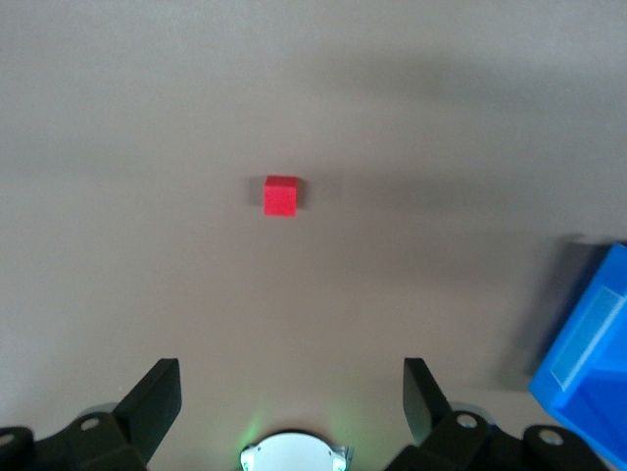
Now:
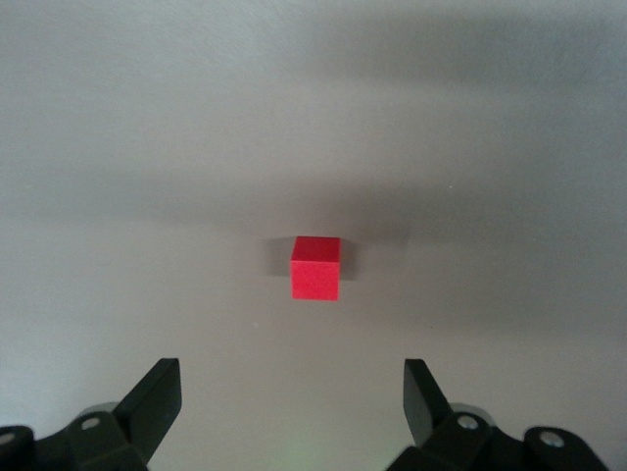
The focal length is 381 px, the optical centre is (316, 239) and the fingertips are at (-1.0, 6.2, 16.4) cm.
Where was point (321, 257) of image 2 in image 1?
[285, 184]
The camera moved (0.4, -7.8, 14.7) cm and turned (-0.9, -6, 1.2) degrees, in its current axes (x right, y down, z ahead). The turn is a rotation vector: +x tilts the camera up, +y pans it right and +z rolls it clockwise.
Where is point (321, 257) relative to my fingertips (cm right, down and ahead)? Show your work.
Same point in image 1: (285, 184)
Lens distortion: small
With the camera's turn undone = (285, 184) rotated by (0.9, 6, -1.2) degrees = (324, 178)
Disparity in y = 178 - 257 = -79 px
Pixels from centre = 178 - 239 = -61 px
Depth = (focal length · move down - pixels from centre · move ahead) / disparity = (381 · (-7.8) - (-61) · 14.7) / (-79) = (-2971.8 - (-896.7)) / (-79) = -2075.1 / (-79) = 26.3 cm
Right of the camera = (x - centre x) · depth / focal length = (321 - 316) · 26.3 / 381 = 0.3 cm
Down from the camera = (y - centre y) · depth / focal length = (257 - 239) · 26.3 / 381 = 1.2 cm
From the fingertips = (right, down, depth) - fingertips = (0.3, 1.2, 26.3) - (-1.0, 6.2, 16.4) = (1.3, -5.0, 9.9) cm
Between the fingers? no
